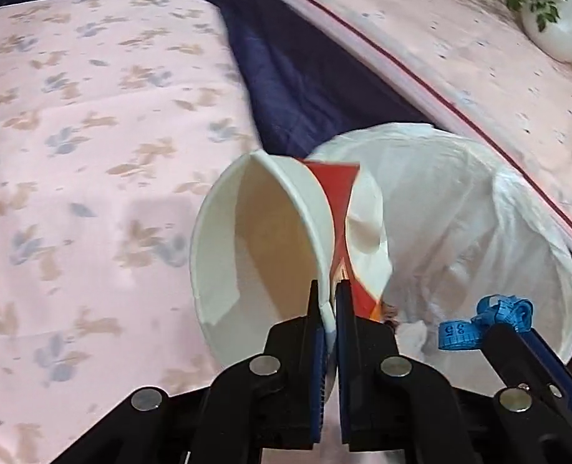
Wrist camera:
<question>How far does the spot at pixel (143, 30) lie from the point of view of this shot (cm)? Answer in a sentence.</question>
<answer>The spot at pixel (143, 30) sits 33.0 cm from the camera.</answer>
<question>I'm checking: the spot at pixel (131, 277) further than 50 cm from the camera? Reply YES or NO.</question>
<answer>NO.</answer>
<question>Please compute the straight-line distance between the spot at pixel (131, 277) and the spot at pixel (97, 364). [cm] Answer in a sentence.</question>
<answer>The straight-line distance between the spot at pixel (131, 277) and the spot at pixel (97, 364) is 5.6 cm.</answer>
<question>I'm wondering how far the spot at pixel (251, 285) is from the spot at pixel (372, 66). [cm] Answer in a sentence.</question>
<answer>A string stretched from the spot at pixel (372, 66) to the spot at pixel (251, 285) would measure 31.6 cm.</answer>
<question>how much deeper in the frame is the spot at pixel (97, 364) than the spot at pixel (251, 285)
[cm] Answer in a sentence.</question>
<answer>The depth of the spot at pixel (97, 364) exceeds that of the spot at pixel (251, 285) by 2.8 cm.</answer>
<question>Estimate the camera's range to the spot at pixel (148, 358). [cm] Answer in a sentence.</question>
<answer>The distance from the camera to the spot at pixel (148, 358) comes out to 19.5 cm.</answer>
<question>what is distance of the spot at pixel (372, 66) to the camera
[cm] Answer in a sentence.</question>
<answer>The distance from the camera to the spot at pixel (372, 66) comes out to 37.8 cm.</answer>
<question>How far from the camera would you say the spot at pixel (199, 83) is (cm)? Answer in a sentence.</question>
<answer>In camera coordinates, the spot at pixel (199, 83) has a depth of 30.2 cm.</answer>
